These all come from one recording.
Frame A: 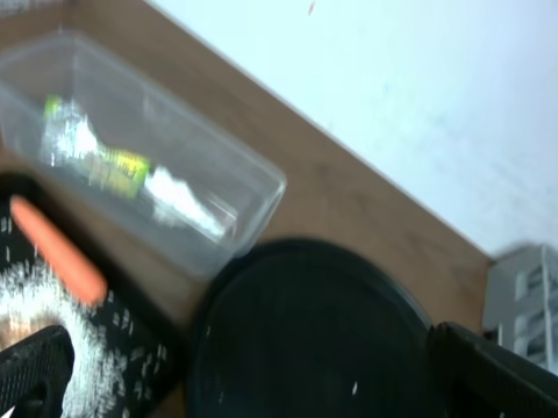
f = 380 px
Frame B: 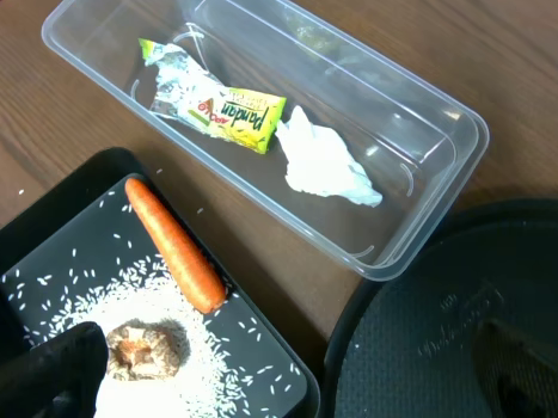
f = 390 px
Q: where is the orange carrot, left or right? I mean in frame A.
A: left
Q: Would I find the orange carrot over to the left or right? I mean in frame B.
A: left
